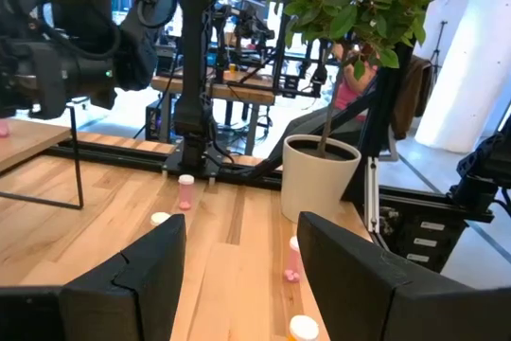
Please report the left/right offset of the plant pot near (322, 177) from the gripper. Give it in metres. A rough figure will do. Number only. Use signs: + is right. +0.17
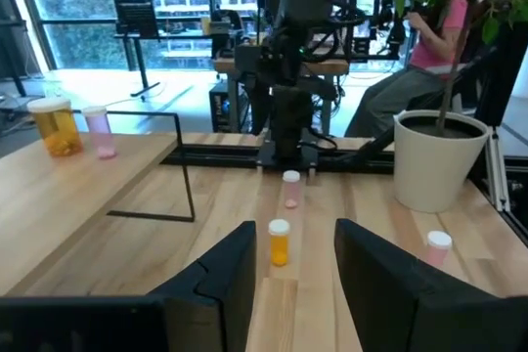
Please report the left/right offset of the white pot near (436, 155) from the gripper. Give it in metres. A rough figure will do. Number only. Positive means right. +0.24
